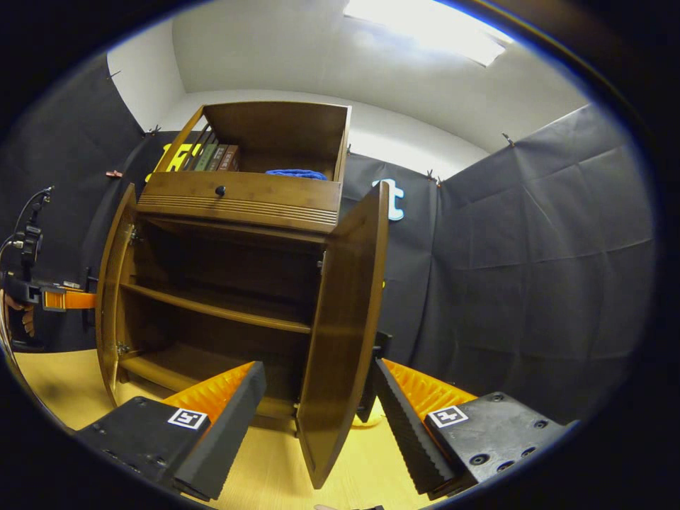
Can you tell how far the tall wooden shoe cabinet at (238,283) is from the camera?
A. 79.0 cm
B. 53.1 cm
A
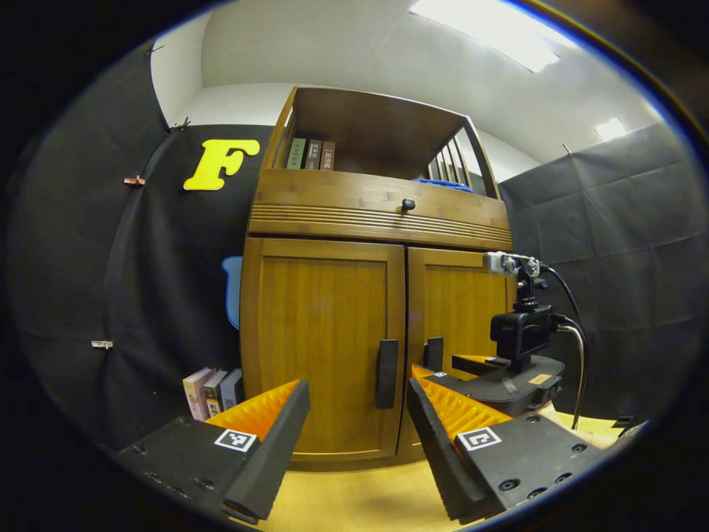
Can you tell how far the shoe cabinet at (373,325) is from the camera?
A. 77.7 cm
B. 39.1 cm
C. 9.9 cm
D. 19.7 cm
B
